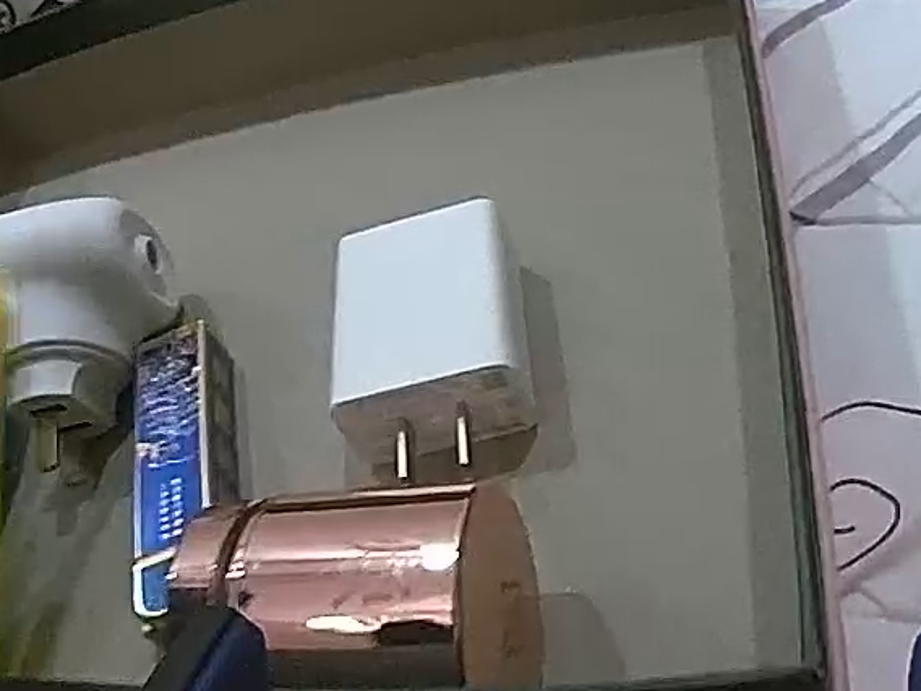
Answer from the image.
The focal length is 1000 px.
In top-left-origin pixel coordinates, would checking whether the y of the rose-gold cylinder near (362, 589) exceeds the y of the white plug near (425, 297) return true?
Yes
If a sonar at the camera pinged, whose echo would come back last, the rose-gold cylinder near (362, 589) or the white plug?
The white plug
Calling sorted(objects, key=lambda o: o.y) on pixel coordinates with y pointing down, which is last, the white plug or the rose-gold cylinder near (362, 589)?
The rose-gold cylinder
